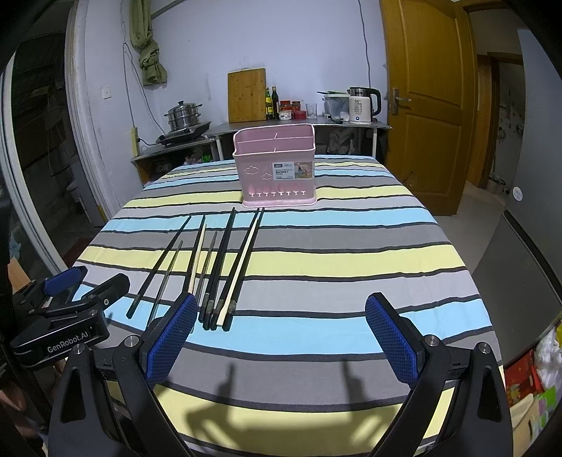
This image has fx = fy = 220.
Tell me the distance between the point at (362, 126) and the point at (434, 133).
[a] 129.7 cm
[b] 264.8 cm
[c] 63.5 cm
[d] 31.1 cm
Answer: c
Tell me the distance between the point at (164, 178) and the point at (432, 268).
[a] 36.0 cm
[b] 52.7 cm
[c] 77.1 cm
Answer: c
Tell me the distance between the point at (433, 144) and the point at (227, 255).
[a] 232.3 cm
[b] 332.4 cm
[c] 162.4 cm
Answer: c
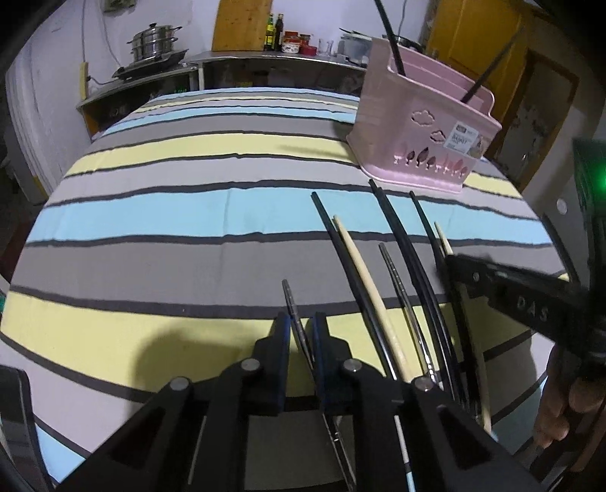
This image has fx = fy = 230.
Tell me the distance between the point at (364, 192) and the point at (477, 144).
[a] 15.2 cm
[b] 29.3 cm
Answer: a
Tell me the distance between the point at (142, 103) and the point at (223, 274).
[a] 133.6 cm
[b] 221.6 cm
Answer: a
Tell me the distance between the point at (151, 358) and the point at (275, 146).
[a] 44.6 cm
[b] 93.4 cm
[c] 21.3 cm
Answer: c
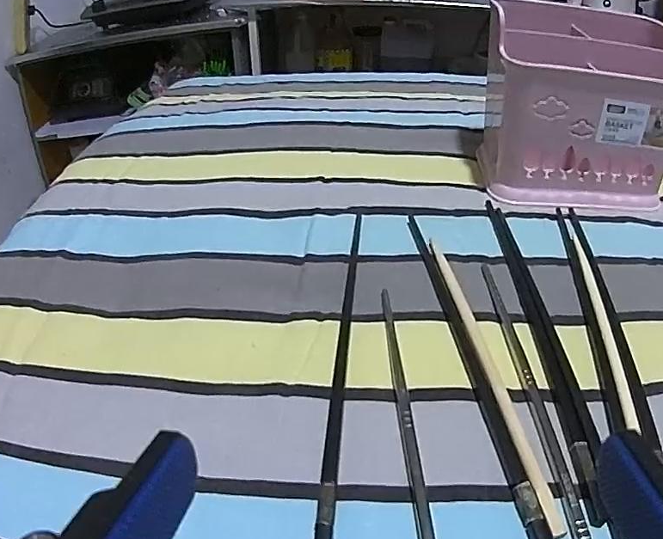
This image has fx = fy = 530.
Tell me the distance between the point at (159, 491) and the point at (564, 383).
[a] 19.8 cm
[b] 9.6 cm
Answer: a
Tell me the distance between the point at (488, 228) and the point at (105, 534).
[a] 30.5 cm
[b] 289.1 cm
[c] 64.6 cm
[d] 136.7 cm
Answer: a
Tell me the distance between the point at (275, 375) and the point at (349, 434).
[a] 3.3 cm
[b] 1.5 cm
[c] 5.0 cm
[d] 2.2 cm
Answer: c
